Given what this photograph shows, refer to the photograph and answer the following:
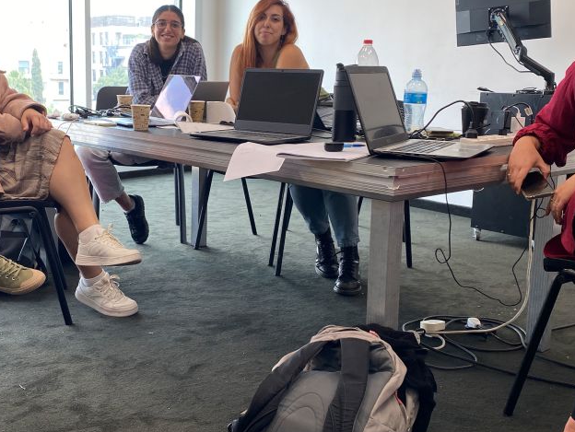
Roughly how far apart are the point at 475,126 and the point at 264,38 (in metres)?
1.10

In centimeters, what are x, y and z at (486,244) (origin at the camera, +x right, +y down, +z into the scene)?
(100, 14, 372)

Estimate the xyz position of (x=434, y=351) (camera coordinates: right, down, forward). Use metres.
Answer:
(0.44, 0.41, 2.20)

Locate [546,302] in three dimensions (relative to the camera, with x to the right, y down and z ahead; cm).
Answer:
(61, 20, 174)

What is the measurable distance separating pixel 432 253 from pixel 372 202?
1.96 m

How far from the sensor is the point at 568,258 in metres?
1.64

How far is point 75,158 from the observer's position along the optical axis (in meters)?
2.27

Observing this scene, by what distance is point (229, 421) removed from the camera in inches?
66.3

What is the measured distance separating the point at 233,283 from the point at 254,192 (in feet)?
6.99

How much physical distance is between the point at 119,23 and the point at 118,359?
3887 mm

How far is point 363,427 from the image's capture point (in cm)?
142

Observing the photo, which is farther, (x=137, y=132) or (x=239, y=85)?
(x=239, y=85)

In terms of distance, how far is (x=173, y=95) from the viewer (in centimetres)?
292

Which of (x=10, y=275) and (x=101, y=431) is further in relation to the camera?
(x=10, y=275)

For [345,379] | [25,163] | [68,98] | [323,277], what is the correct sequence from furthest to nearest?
[68,98], [323,277], [25,163], [345,379]

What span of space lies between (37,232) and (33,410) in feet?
3.63

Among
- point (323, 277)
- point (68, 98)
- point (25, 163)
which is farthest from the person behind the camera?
point (68, 98)

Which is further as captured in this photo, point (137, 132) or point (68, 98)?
point (68, 98)

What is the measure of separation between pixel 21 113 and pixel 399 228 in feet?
4.41

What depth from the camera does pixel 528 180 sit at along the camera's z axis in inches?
68.6

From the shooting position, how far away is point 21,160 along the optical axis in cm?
222

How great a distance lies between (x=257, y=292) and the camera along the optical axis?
8.81 ft

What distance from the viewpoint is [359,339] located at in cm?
153
